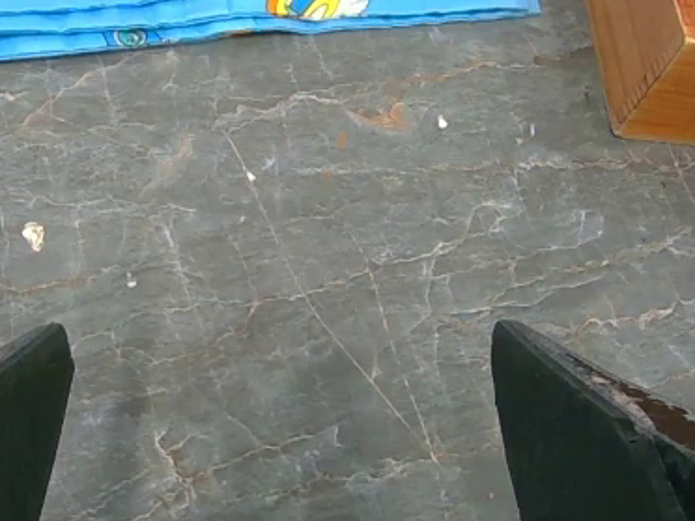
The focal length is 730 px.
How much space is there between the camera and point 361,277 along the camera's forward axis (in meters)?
0.228

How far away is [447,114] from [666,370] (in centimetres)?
11.1

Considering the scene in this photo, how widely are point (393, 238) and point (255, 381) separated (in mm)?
65

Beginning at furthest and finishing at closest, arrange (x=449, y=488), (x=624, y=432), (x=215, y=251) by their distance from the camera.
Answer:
(x=215, y=251), (x=449, y=488), (x=624, y=432)

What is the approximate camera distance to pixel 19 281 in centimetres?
21.0

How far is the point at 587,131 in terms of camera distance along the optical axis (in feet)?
0.885

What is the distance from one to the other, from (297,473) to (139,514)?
0.140 ft

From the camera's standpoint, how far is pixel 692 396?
0.227 m

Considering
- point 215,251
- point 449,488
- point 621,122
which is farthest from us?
point 621,122

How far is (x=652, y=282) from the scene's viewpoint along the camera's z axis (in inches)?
9.57

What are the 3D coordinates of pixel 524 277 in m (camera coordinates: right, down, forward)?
(0.056, 0.005, 0.237)

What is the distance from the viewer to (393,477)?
201 millimetres

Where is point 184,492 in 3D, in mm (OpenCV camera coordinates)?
(-43, 61, 190)

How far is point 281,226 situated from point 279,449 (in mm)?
70

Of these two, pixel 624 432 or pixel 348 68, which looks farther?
pixel 348 68

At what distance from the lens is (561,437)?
10.4 cm

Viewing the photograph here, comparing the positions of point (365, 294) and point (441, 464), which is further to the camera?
point (365, 294)

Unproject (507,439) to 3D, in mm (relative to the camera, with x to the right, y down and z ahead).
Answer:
(29, 33, 137)

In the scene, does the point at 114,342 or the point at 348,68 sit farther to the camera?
the point at 348,68

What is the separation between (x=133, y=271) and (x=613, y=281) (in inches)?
5.98

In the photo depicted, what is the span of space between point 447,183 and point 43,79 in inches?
5.69

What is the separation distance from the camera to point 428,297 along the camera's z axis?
0.748ft

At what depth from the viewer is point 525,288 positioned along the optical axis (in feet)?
0.771
